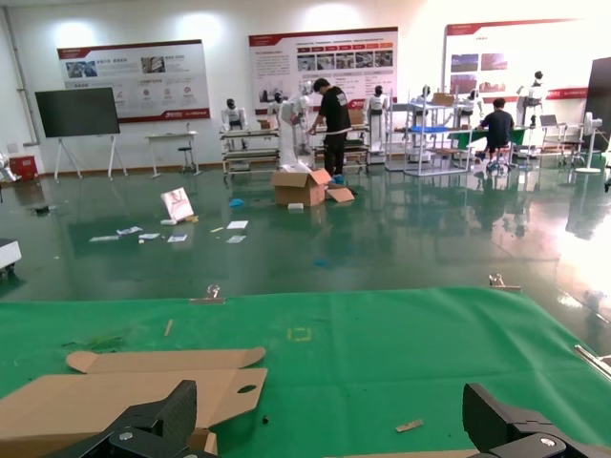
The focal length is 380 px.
Measured point to point, the spot at pixel (83,264) and the holed lid at (124,397) are 3.20 m apart.
Between the spot at pixel (439,165) and the spot at pixel (460,132), the distance is 0.77 m.
Checking the holed lid at (124,397) against the spot at pixel (12,362), the farther from the camera turns out to be the spot at pixel (12,362).
A straight line from the spot at pixel (567,50) to the spot at pixel (441,85) would be 2.27 m long.
Of the spot at pixel (460,132) and the spot at pixel (370,202), the shallower in depth is the spot at pixel (370,202).
The distance from the camera to the spot at pixel (439,165) exceeds that to the spot at pixel (83,264) by 3.70 m.
